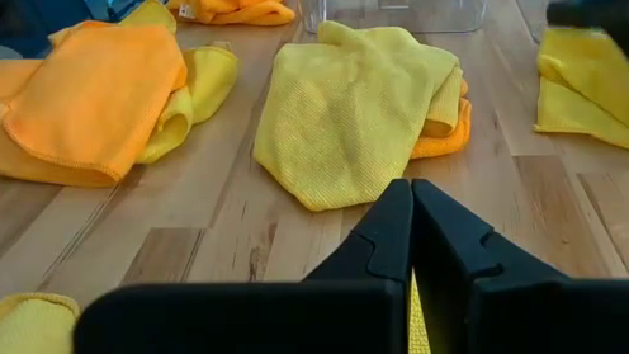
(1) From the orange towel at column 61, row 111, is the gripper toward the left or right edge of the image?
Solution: right
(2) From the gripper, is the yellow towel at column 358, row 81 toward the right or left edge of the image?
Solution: left
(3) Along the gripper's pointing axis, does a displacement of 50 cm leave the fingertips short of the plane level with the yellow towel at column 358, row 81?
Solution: no
